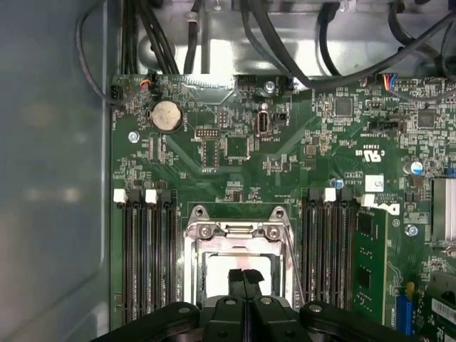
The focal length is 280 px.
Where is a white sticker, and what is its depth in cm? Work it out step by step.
Position in the image: (374, 181)
Endpoints: (365, 183), (383, 183)
Span in pixels = 383 - 365 = 18 px
True span ≈ 1.3 cm
Depth = focal length × true span / span in pixels = 280 × 1.3 / 18 = 20.2 cm
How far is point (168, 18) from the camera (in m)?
0.214
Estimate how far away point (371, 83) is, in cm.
19.6
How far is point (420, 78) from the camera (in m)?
0.196
